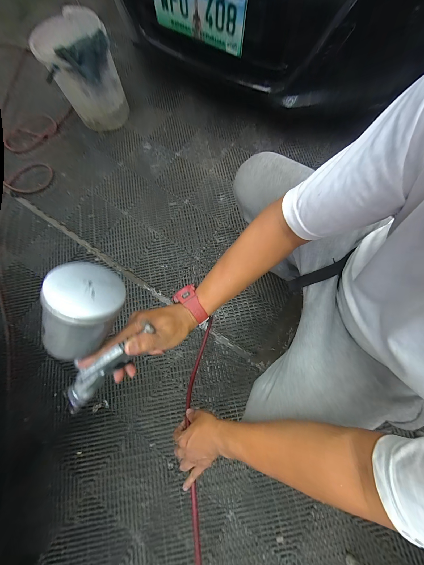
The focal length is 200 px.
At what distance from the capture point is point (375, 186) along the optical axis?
8.08 inches

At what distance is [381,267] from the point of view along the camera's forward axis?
285 mm

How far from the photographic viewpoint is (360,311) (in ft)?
1.165

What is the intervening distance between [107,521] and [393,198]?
1.050 meters

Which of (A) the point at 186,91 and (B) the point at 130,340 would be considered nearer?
(B) the point at 130,340

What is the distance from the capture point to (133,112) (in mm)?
1026

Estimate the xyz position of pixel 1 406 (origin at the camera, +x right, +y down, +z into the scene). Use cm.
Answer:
(-72.3, 42.5, 70.5)

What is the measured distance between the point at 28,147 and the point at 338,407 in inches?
65.31

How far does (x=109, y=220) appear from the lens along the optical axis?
2.970 feet

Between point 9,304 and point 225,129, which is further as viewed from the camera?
point 225,129

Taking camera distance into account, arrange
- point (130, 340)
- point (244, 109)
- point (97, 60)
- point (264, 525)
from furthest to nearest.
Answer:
point (244, 109)
point (97, 60)
point (264, 525)
point (130, 340)

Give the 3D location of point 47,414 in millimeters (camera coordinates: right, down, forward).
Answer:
(-603, 484, 749)

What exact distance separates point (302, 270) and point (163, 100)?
1254 millimetres

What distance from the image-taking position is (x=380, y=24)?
604mm

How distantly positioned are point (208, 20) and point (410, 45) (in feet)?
2.224

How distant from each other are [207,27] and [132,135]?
51.9 cm

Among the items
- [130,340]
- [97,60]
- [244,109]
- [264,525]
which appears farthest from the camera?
[244,109]

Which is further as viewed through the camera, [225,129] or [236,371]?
[225,129]

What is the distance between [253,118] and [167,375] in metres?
1.210

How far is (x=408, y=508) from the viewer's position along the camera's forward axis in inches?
8.09

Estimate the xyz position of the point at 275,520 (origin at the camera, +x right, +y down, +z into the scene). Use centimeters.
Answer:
(19.2, 71.4, 61.6)

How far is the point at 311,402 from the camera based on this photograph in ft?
1.262

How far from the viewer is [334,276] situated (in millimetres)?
417
